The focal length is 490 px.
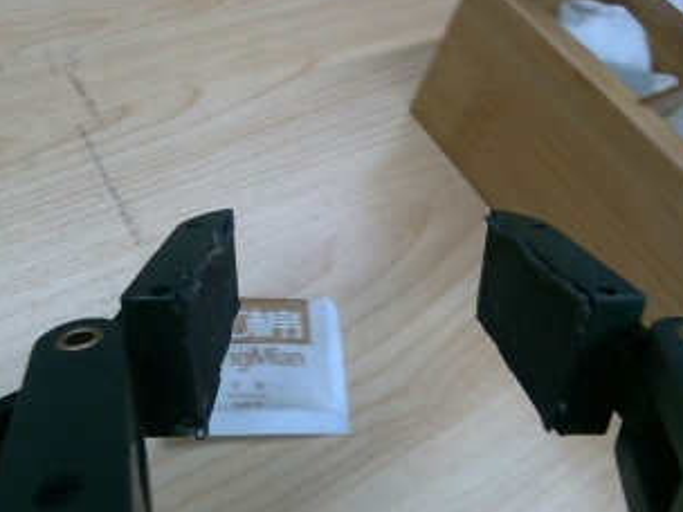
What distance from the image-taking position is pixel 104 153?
192 mm

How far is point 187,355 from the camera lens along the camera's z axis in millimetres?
77

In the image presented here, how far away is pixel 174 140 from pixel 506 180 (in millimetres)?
143

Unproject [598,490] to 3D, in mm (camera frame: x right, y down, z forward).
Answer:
(91, 83, 173)

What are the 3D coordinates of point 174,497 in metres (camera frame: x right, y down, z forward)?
(-0.049, 0.071, 0.140)

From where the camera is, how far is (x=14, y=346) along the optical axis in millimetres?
149

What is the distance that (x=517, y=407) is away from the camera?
0.595ft

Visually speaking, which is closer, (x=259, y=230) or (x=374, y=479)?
(x=374, y=479)

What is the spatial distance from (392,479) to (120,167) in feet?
0.505

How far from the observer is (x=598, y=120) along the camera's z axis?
0.555ft

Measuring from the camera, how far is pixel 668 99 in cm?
17.7

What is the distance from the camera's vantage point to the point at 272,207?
199mm

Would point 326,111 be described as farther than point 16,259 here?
Yes

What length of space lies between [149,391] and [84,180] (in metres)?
0.136

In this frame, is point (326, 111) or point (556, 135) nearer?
point (556, 135)

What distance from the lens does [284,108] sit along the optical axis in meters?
0.227

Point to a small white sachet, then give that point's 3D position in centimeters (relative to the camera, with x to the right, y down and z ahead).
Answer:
(286, 367), at (-1.8, 3.7, 16.2)

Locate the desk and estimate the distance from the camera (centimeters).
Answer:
(21,160), 18.2 centimeters
